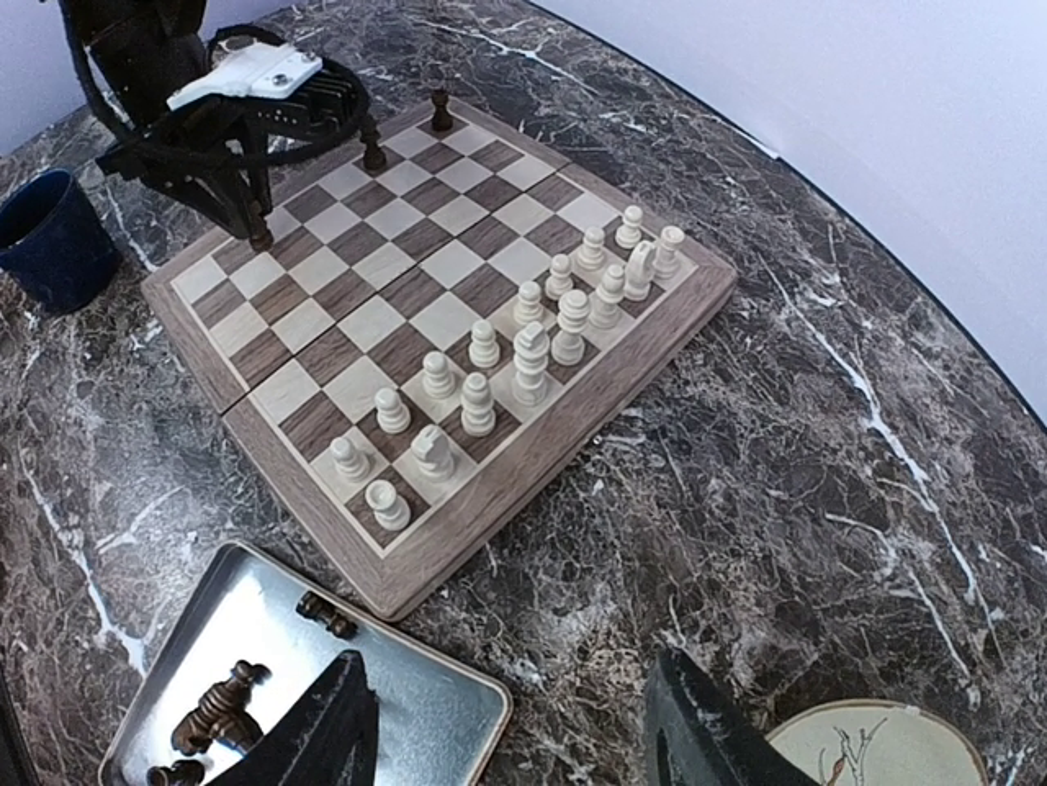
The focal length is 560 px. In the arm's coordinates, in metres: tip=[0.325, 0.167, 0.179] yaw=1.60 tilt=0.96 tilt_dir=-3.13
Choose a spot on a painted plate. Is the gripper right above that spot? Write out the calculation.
Painted plate: at (859, 740)
Going straight down, the gripper lands at: (502, 682)
Error right in the picture ≈ 0.178 m
Error up in the picture ≈ -0.050 m
Picture right, in the arm's axes = (cos(yaw), sin(yaw)) = (cos(1.60), sin(1.60)) = (-0.029, 1.000)
Picture up, in the arm's axes = (-sin(yaw), cos(yaw)) = (-1.000, -0.029)
Move = error right · picture right + error up · picture up = 0.178 · (-0.029, 1.000) + (-0.050) · (-1.000, -0.029) = (0.045, 0.179) m
Goal = tip + move = (0.325, 0.167) + (0.045, 0.179) = (0.370, 0.346) m
Distance to move = √(0.045² + 0.179²) = 0.185 m
Lined up (within 0.02 m)? 0.185 ≥ 0.02, so no
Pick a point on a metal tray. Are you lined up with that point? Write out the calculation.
Metal tray: at (445, 713)
Going straight down, the gripper lands at: (502, 682)
Error right in the picture ≈ -0.026 m
Error up in the picture ≈ -0.015 m
Picture right, in the arm's axes = (cos(yaw), sin(yaw)) = (cos(1.60), sin(1.60)) = (-0.029, 1.000)
Picture up, in the arm's axes = (-sin(yaw), cos(yaw)) = (-1.000, -0.029)
Move = error right · picture right + error up · picture up = -0.026 · (-0.029, 1.000) + (-0.015) · (-1.000, -0.029) = (0.016, -0.026) m
Goal = tip + move = (0.325, 0.167) + (0.016, -0.026) = (0.341, 0.141) m
Distance to move = √(0.016² + (-0.026)²) = 0.031 m
Lined up (within 0.02 m)? 0.031 ≥ 0.02, so no
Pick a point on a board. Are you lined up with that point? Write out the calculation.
Board: at (380, 274)
Going straight down, the gripper lands at: (502, 682)
Error right in the picture ≈ -0.074 m
Error up in the picture ≈ 0.223 m
Picture right, in the arm's axes = (cos(yaw), sin(yaw)) = (cos(1.60), sin(1.60)) = (-0.029, 1.000)
Picture up, in the arm's axes = (-sin(yaw), cos(yaw)) = (-1.000, -0.029)
Move = error right · picture right + error up · picture up = -0.074 · (-0.029, 1.000) + 0.223 · (-1.000, -0.029) = (-0.221, -0.080) m
Goal = tip + move = (0.325, 0.167) + (-0.221, -0.080) = (0.104, 0.087) m
Distance to move = √((-0.221)² + (-0.080)²) = 0.235 m
Lined up (within 0.02 m)? 0.235 ≥ 0.02, so no
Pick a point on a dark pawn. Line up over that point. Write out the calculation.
Dark pawn: at (442, 123)
Going straight down, the gripper lands at: (502, 682)
Error right in the picture ≈ -0.047 m
Error up in the picture ≈ 0.373 m
Picture right, in the arm's axes = (cos(yaw), sin(yaw)) = (cos(1.60), sin(1.60)) = (-0.029, 1.000)
Picture up, in the arm's axes = (-sin(yaw), cos(yaw)) = (-1.000, -0.029)
Move = error right · picture right + error up · picture up = -0.047 · (-0.029, 1.000) + 0.373 · (-1.000, -0.029) = (-0.372, -0.058) m
Goal = tip + move = (0.325, 0.167) + (-0.372, -0.058) = (-0.047, 0.109) m
Distance to move = √((-0.372)² + (-0.058)²) = 0.376 m
Lined up to begin with (within 0.02 m)? 0.376 ≥ 0.02, so no
